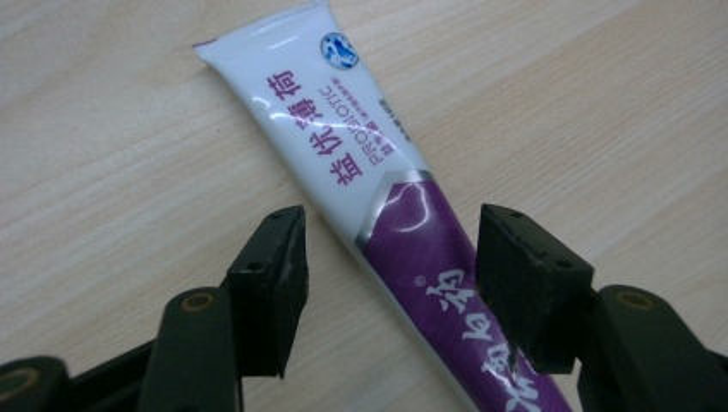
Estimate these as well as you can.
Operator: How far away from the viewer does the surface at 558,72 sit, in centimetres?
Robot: 14.5
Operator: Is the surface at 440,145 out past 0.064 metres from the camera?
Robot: Yes
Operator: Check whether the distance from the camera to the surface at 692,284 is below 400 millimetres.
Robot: Yes
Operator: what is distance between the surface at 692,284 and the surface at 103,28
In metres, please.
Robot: 0.246
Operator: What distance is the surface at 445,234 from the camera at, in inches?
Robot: 4.0
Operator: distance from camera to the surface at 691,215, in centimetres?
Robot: 16.2
